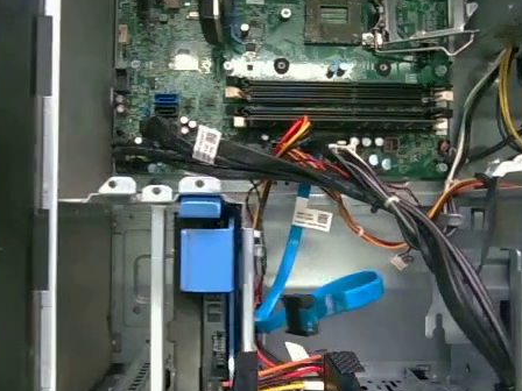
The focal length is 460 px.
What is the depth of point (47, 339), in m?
0.18
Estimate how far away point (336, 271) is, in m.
0.35
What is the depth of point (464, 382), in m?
0.32
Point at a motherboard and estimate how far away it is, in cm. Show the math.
Pixel: (262, 19)
Edge pixels: (116, 35), (460, 47)
Apparent size = √((460 − 116)² + (47 − 35)²) = 344 px
True size ≈ 24.5 cm
Depth = focal length × true size ÷ apparent size = 460 × 24.5 ÷ 344 = 32.8 cm
